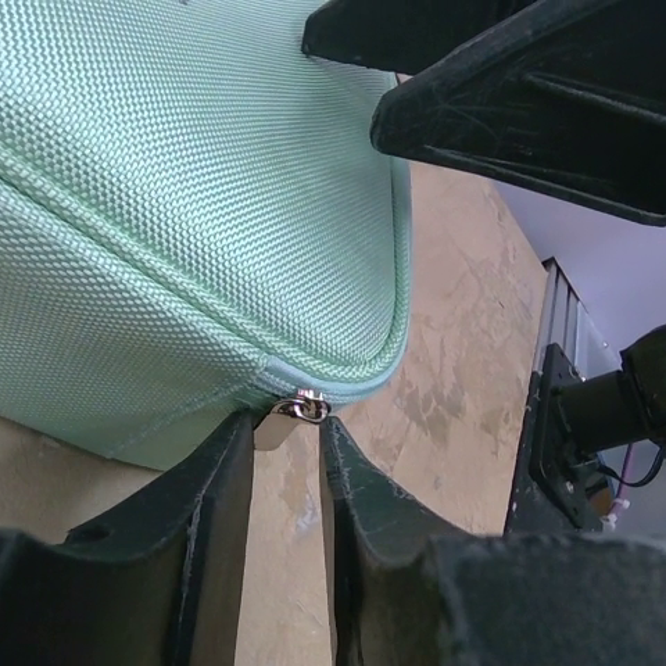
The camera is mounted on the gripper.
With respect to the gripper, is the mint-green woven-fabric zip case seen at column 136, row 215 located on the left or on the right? Left!
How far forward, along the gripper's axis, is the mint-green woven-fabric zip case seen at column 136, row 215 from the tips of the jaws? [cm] 1.1 cm ahead.
